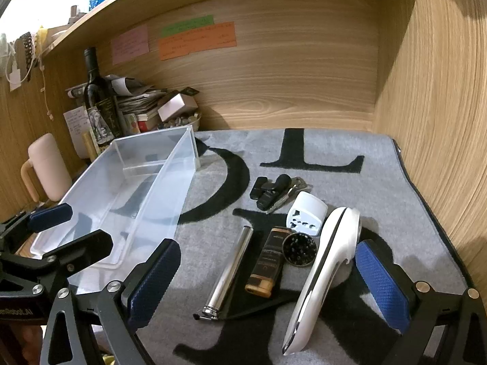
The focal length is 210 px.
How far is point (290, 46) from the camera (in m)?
0.385
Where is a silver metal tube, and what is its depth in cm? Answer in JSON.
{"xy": [232, 271], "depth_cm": 18.0}
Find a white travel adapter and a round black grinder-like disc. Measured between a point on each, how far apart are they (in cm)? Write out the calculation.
White travel adapter: at (307, 212), depth ≈ 20.5 cm
Round black grinder-like disc: at (300, 249), depth ≈ 19.4 cm
Offset in the image plane ≈ 3.6 cm
Depth offset = 20.5 - 19.4 = 1.1 cm
Distance = √(offset in the image plane² + depth offset²) = √(3.6² + 1.1²) = 3.8 cm
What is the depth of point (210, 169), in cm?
34.5
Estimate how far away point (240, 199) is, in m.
0.280
